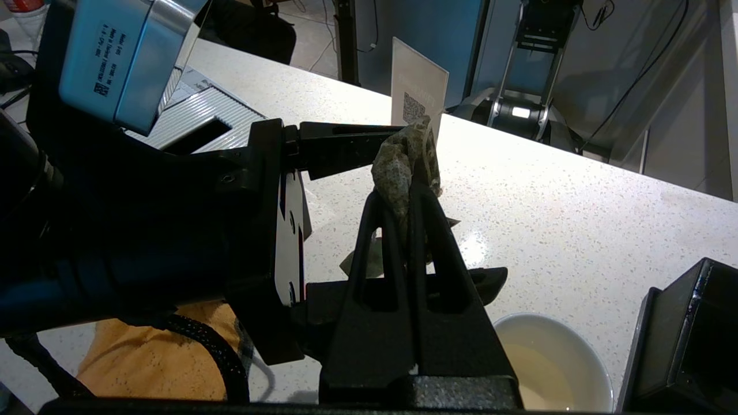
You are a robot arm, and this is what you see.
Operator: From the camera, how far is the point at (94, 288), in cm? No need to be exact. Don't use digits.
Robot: Fourteen centimetres.
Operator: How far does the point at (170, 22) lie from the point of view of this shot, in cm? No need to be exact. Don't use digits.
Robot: Twelve centimetres.
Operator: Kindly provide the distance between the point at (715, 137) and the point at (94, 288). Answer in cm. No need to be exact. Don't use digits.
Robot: Ninety-nine centimetres.
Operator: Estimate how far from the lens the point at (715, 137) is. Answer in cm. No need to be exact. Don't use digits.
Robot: Seventy-two centimetres.
